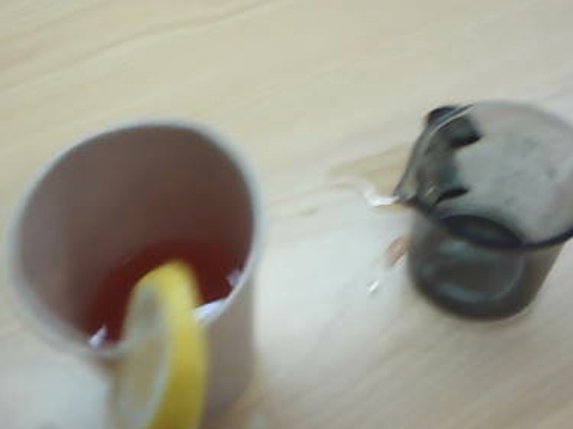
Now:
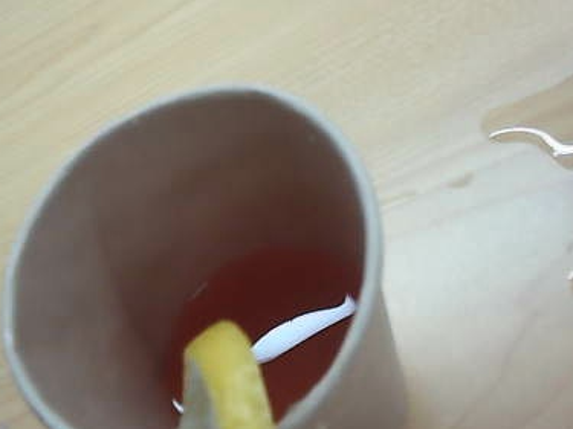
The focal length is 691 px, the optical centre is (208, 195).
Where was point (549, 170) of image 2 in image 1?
[366, 211]
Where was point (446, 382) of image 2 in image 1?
[282, 349]
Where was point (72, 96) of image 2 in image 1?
[11, 105]
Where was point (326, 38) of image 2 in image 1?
[225, 93]
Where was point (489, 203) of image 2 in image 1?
[326, 230]
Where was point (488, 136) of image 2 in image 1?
[330, 183]
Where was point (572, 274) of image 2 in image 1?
[371, 282]
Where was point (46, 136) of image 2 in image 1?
out of view
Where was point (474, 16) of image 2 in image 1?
[333, 95]
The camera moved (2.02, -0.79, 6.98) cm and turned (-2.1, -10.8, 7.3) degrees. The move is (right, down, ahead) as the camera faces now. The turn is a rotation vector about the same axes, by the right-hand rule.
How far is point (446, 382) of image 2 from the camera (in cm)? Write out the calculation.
Same point in image 1: (282, 349)
Lens distortion: small
Corrected for the turn = (282, 349) rotated by (2.1, 10.8, -7.3) degrees = (435, 309)
Parallax in y = 309 - 382 = -73 px
Pixels from centre = 309 - 195 = 114 px
Depth = (focal length · move down - pixels from centre · move ahead) / parallax = (691 · (-0.79) - 114 · 6.98) / (-73) = (-545.89 - 795.72) / (-73) = -1341.61 / (-73) = 18.4 cm
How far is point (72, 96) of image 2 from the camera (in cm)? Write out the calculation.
Same point in image 1: (11, 105)
Lens distortion: small
Corrected for the turn = (11, 105) rotated by (2.1, 10.8, -7.3) degrees = (134, 100)
Parallax in x = 134 - 72 = 62 px
Pixels from centre = 134 - 208 = -74 px
Depth = (focal length · move right - pixels from centre · move ahead) / parallax = (691 · 2.02 - (-74) · 6.98) / 62 = (1395.82 - (-516.52)) / 62 = 1912.34 / 62 = 30.8 cm
